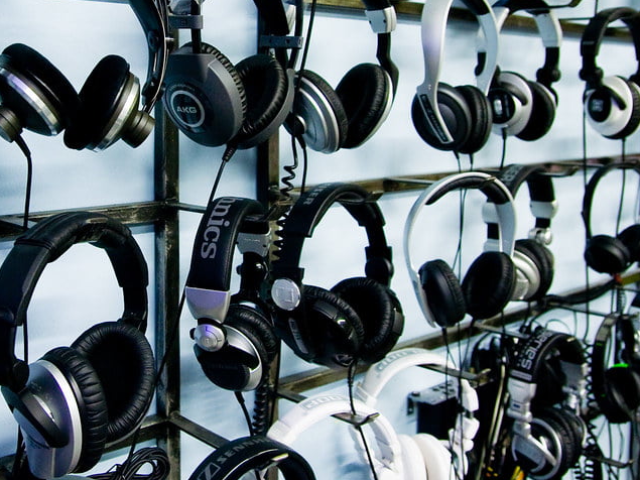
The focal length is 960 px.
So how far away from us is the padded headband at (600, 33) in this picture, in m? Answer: 1.267 m
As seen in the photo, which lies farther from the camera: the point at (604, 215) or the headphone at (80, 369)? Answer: the point at (604, 215)
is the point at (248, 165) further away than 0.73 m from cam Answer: yes
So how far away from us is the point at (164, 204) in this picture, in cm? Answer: 101.4 cm
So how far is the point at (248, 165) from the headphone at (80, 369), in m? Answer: 0.434 m
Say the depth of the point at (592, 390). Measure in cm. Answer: 131.6 cm
